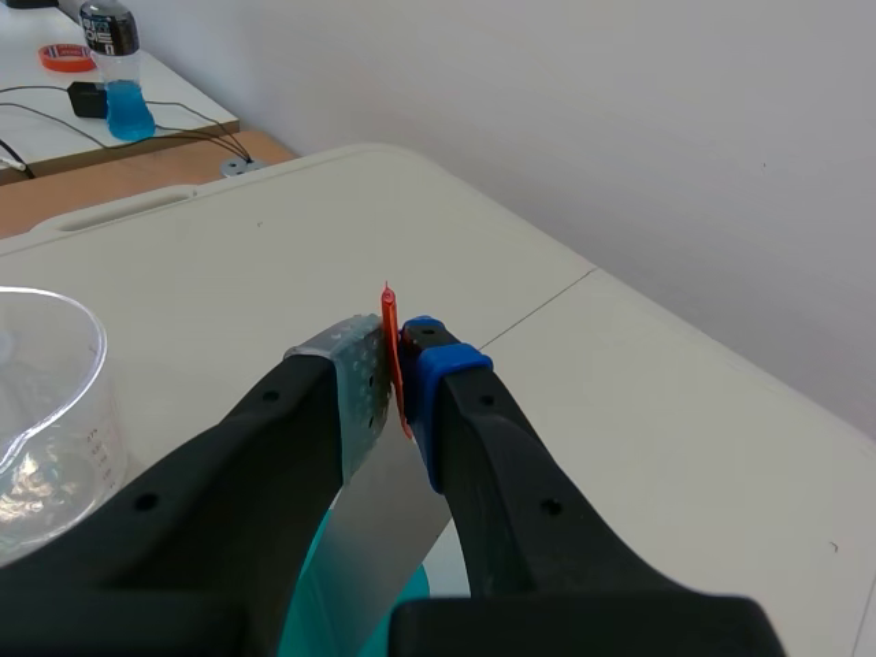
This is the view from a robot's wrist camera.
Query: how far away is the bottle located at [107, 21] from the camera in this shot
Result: The depth is 74.2 cm.
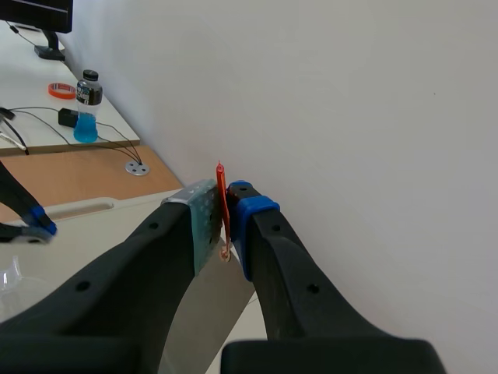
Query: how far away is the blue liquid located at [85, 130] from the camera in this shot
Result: The depth is 95.9 cm.
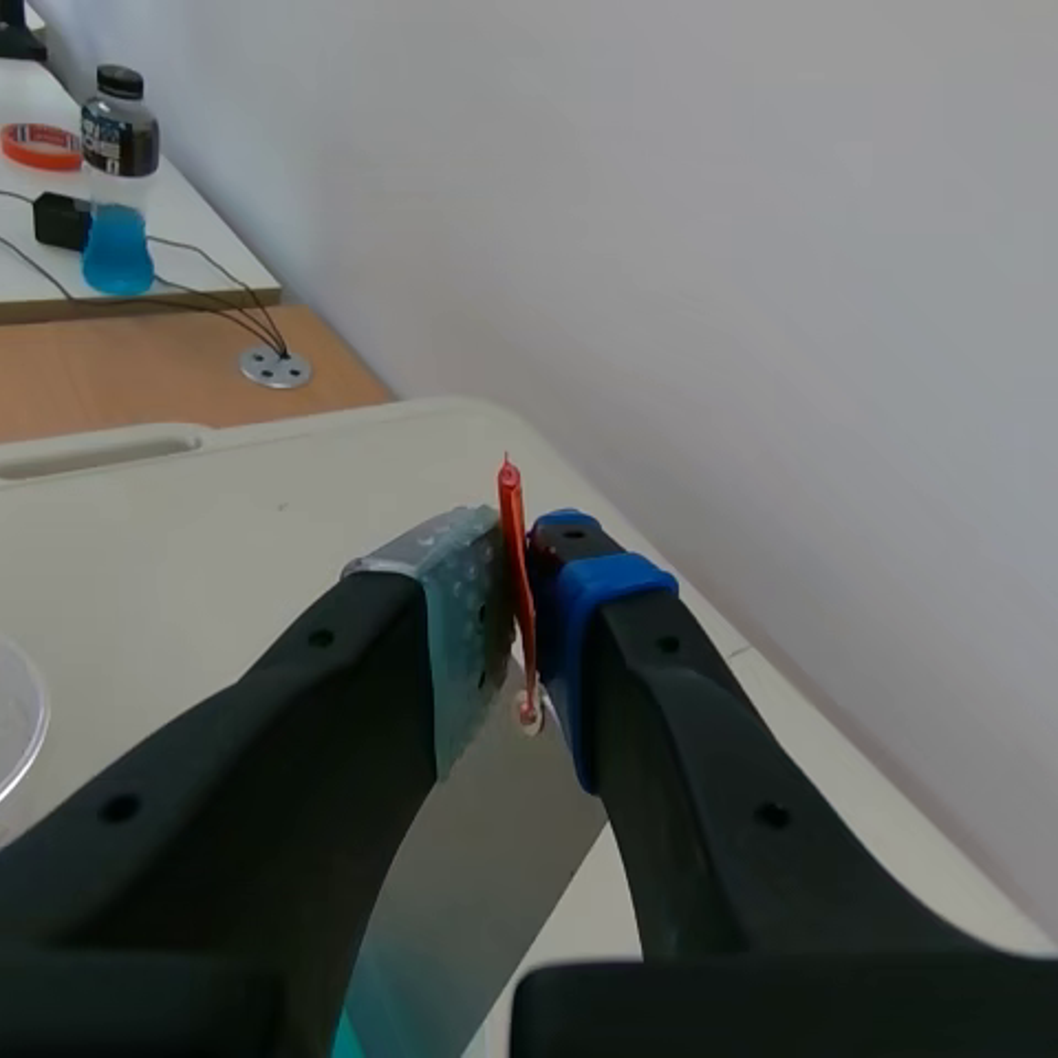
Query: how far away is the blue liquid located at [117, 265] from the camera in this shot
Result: The depth is 91.4 cm.
